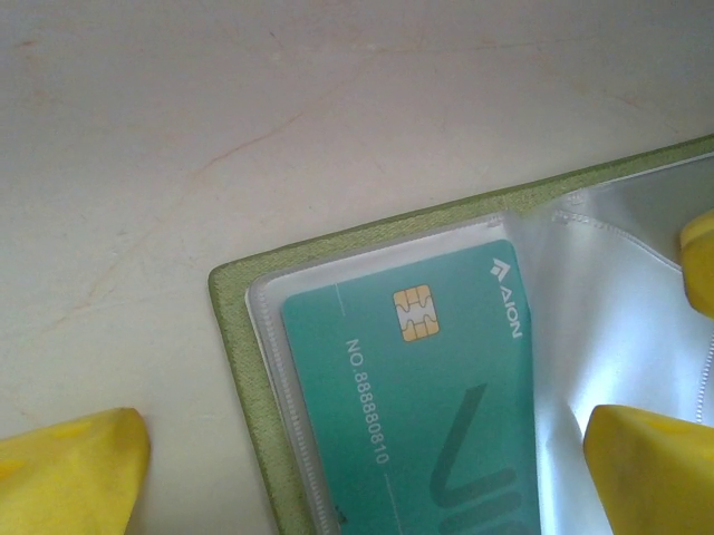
range to the credit card at 424,401:
3.7 inches
the card holder at 238,359 z distance from camera:
3.8 inches
the spot at 211,110 camera range:
4.0 inches
viewer distance to the spot at 576,212:
4.4 inches
deeper object, the spot at 343,332 vs the spot at 676,232:
the spot at 676,232
depth to the table at 223,134:
4.0 inches
straight-line distance the credit card at 424,401 to the spot at 133,303:
2.6 inches
viewer distance to the spot at 39,136:
3.7 inches
